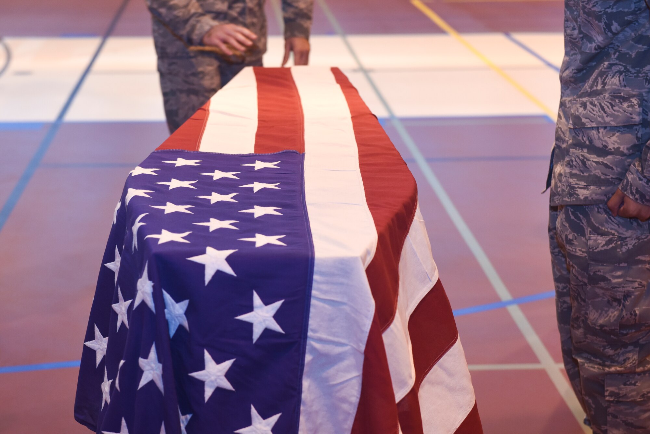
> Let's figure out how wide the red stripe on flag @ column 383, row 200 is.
roughly 0.10 meters
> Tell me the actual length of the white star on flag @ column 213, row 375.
roughly 0.10 meters
